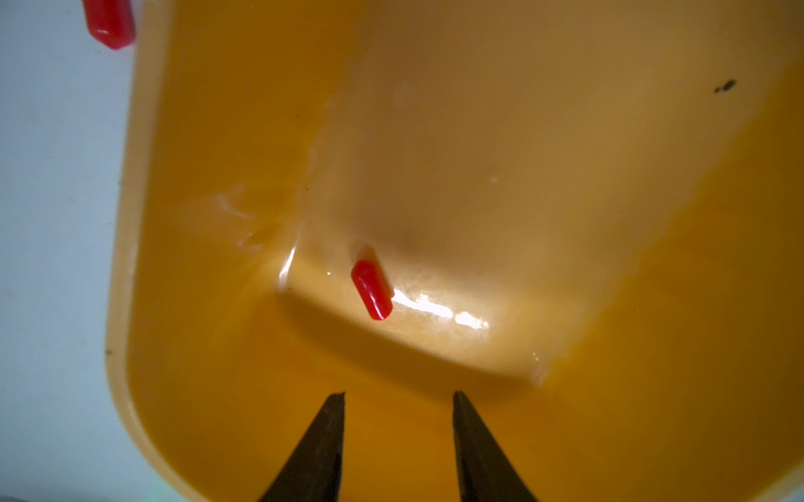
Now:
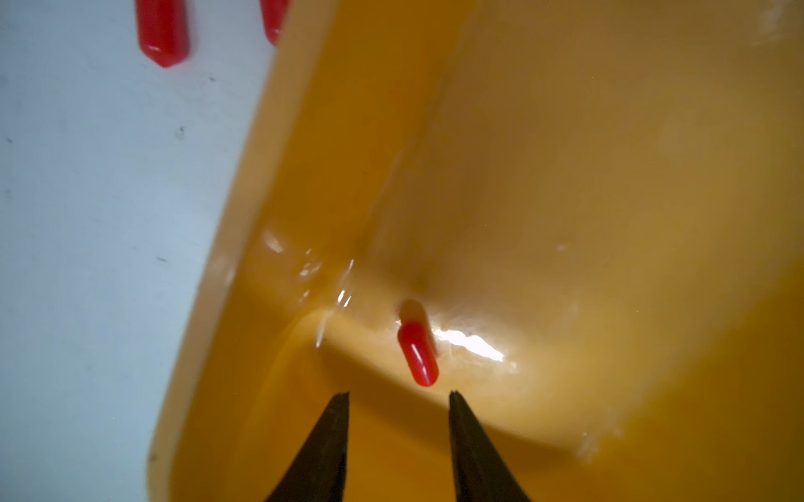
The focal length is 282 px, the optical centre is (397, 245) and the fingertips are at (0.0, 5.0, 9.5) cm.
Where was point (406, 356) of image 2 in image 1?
[361, 293]
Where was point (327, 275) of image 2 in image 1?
[280, 224]
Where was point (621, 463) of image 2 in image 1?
[568, 382]
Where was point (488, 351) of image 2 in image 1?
[439, 288]
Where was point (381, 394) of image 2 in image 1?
[343, 336]
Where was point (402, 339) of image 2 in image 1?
[355, 278]
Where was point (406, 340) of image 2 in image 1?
[360, 279]
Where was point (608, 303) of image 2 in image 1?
[544, 233]
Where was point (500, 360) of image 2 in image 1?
[451, 297]
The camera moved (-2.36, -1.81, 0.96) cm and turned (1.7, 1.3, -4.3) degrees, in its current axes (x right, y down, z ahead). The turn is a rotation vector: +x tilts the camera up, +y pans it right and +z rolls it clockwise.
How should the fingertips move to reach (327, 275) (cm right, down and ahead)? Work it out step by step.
In image 1: (280, 224)
Lens distortion: small
Corrected for the turn = (280, 224) rotated by (-1.7, -1.3, 4.3) degrees = (274, 223)
Shift in x = 274 − 327 = -53 px
Pixels from centre = 274 − 397 = -123 px
Depth = (focal length × move right − pixels from centre × move ahead) / shift = (282 × (-2.36) − (-123) × 0.96) / (-53) = (-665.52 − (-118.08)) / (-53) = -547.44 / (-53) = 10.3 cm
Right of the camera = (x − centre x) × depth / focal length = (327 − 397) × 10.3 / 282 = -2.6 cm
Down from the camera = (y − centre y) × depth / focal length = (275 − 245) × 10.3 / 282 = 1.1 cm
From the fingertips = (right, down, depth) − fingertips = (-2.6, 1.1, 10.3) − (0.0, 5.0, 9.5) = (-2.6, -3.9, 0.8) cm
Between the fingers? no
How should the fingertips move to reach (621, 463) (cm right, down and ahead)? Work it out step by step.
In image 1: (568, 382)
Lens distortion: small
Corrected for the turn = (568, 382) rotated by (-1.7, -1.3, 4.3) degrees = (551, 403)
Shift in x = 551 − 621 = -70 px
Pixels from centre = 551 − 397 = 154 px
Depth = (focal length × move right − pixels from centre × move ahead) / shift = (282 × (-2.36) − 154 × 0.96) / (-70) = (-665.52 − 147.84) / (-70) = -813.36 / (-70) = 11.6 cm
Right of the camera ≈ 9.3 cm
Down from the camera ≈ 8.4 cm
From the fingertips = (right, down, depth) − fingertips = (9.3, 8.4, 11.6) − (0.0, 5.0, 9.5) = (9.3, 3.4, 2.1) cm
Between the fingers? no
